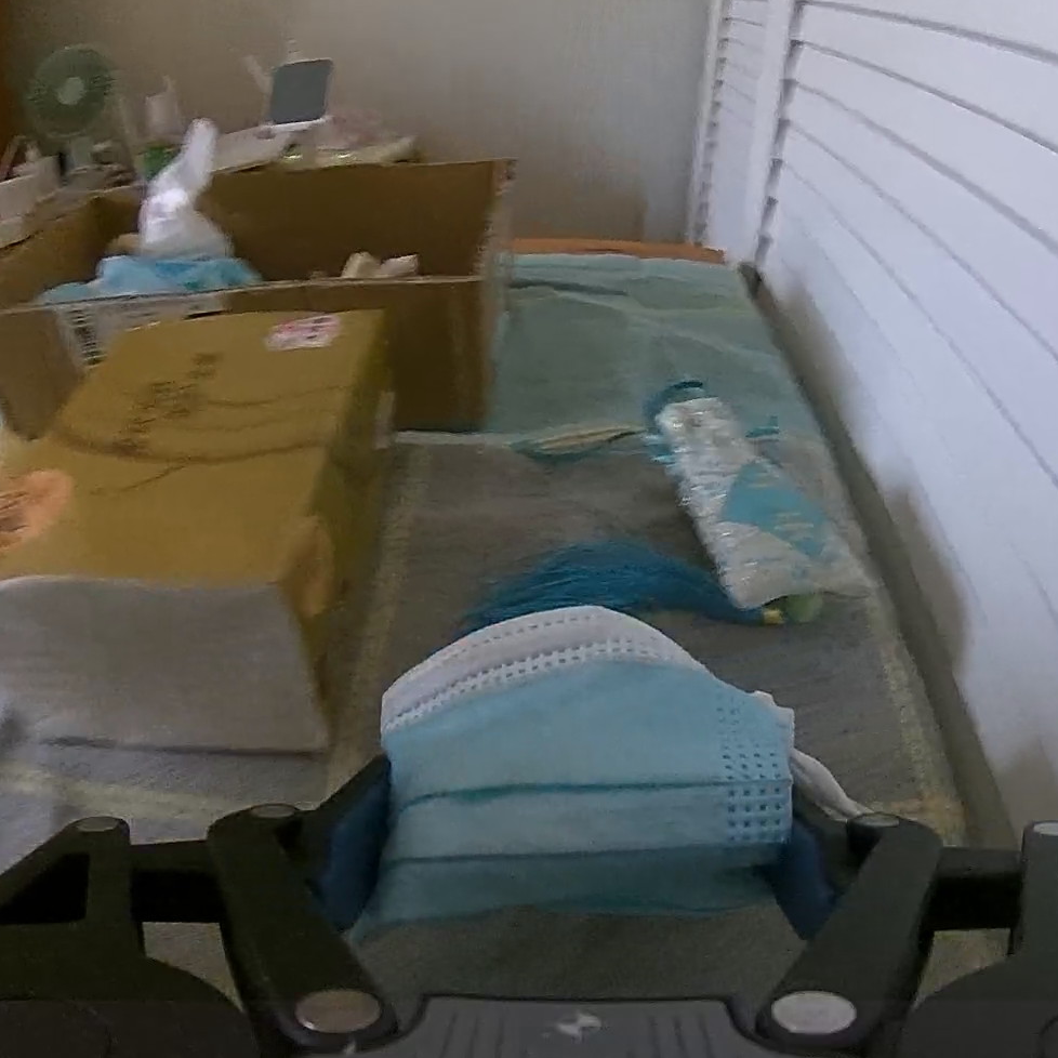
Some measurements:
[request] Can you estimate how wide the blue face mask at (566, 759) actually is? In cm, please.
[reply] Around 5.8 centimetres.
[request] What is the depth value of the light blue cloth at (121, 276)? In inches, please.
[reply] Around 10.7 inches.
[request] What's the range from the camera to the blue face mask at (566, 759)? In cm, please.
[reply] Around 11.0 centimetres.
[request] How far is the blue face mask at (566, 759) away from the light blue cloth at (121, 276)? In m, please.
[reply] Around 0.288 metres.
